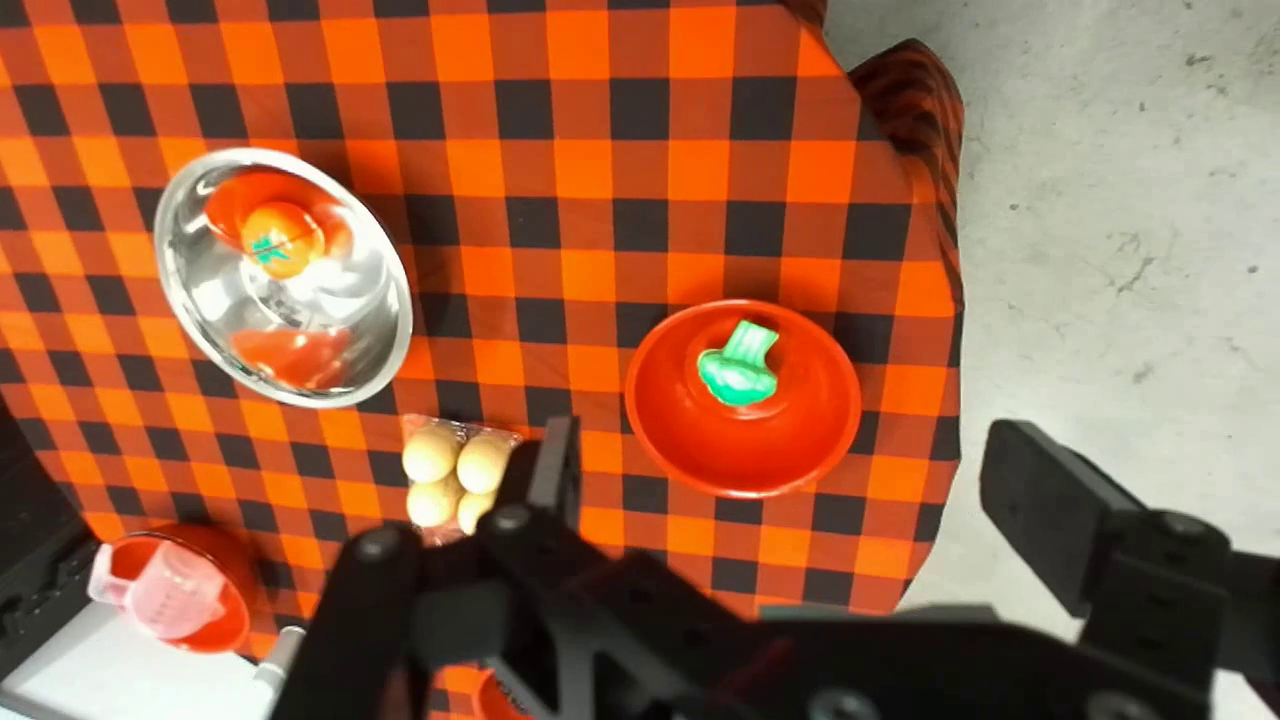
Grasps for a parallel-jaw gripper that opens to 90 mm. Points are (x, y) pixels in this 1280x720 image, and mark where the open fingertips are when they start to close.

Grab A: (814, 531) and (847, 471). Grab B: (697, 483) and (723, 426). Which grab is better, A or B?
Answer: B

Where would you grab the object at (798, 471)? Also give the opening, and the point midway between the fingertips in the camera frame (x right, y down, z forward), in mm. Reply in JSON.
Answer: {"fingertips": [[772, 392], [870, 410]], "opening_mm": 70, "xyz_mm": [130, 28, 531]}

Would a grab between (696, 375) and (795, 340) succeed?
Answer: Yes

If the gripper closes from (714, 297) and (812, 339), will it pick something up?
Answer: No

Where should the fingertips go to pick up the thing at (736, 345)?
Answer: [[688, 348], [793, 366]]

